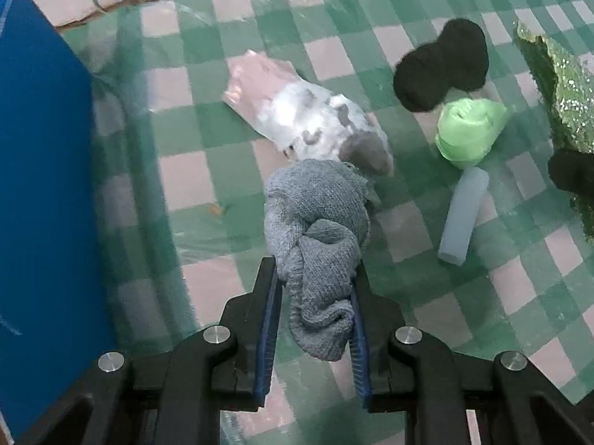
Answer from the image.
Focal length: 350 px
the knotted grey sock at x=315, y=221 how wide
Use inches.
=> It's about 1.0 in across.
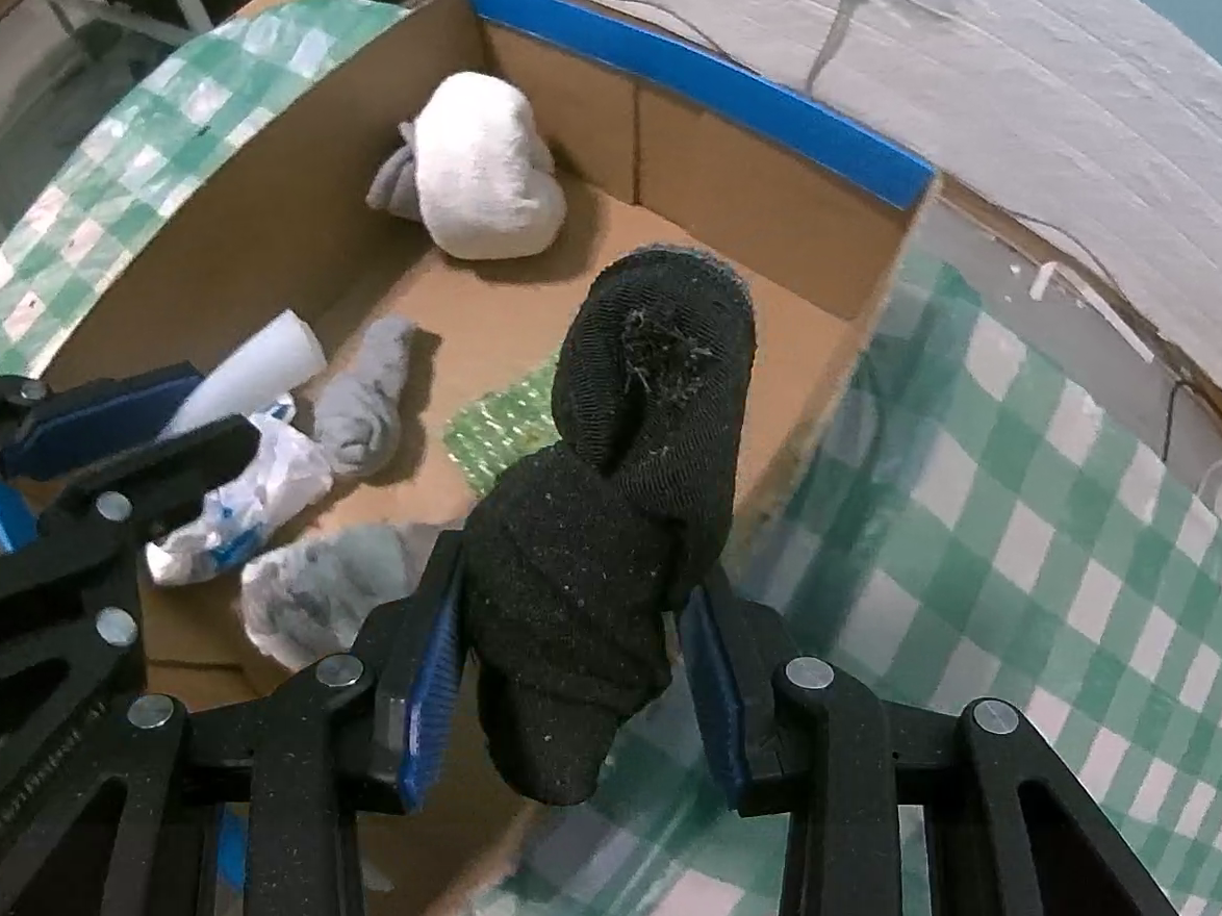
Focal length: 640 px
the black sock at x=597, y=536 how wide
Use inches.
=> It's about 1.4 in across.
